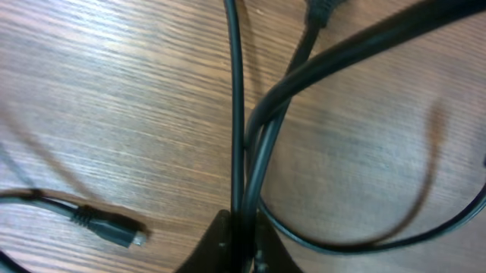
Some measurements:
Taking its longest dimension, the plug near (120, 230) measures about 4.6 cm.
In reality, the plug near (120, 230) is 1.6 cm wide.
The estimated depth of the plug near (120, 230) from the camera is 15.2 cm.
